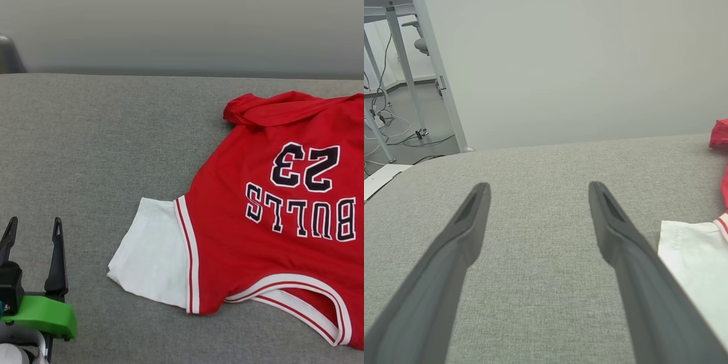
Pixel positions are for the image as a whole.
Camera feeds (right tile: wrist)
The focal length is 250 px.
Between pixel (658, 273) and pixel (619, 157), the one that lies farther from the camera is pixel (619, 157).
The straight-line distance between pixel (619, 157) and pixel (658, 273) is 12in.
The z-distance from the camera to pixel (717, 141) is 13in.
Of pixel (492, 49) and pixel (452, 277), the one nearer the lens is pixel (452, 277).
The distance between the camera and pixel (686, 183) comes out to 12in.
